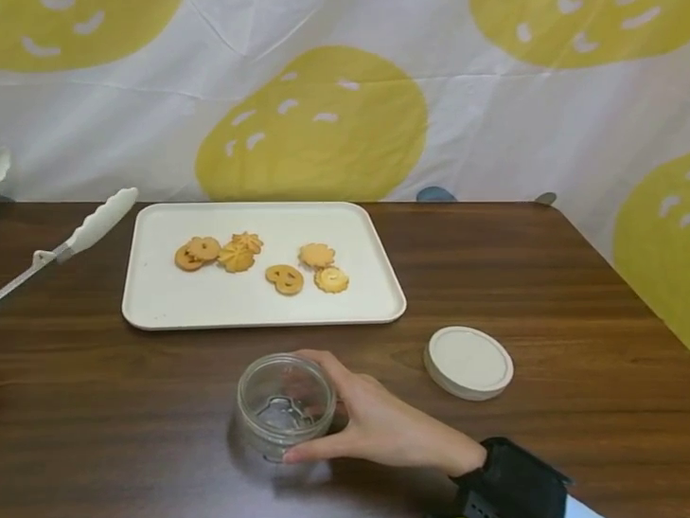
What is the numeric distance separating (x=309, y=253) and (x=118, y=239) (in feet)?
0.76

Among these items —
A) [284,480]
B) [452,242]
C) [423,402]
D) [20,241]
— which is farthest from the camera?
[452,242]

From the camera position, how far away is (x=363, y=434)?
0.37 m

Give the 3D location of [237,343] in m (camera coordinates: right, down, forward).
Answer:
(-0.109, 0.095, 0.493)

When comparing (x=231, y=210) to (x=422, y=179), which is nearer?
(x=231, y=210)

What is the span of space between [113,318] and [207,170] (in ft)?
0.80

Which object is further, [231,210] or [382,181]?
[382,181]

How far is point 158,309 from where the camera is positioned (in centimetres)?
49.0

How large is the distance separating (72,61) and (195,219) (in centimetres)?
24.4

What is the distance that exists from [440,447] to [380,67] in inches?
16.87

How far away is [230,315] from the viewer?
50.1 centimetres

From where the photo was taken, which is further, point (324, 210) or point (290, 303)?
point (324, 210)

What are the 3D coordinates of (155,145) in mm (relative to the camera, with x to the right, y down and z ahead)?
(-227, -152, 552)

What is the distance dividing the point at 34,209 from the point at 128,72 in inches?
10.21

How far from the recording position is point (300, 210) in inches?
25.51

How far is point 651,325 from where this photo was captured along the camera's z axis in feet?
2.06

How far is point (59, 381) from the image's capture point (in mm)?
418

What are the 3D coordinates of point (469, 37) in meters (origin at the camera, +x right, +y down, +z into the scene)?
(0.135, -0.272, 0.559)

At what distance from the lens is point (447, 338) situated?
0.52 meters

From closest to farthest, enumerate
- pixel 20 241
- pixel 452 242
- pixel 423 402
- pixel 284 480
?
pixel 284 480
pixel 423 402
pixel 20 241
pixel 452 242

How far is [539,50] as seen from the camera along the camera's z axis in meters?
0.59

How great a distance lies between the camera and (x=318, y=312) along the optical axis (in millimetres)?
529

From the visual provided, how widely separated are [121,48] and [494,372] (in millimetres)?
520
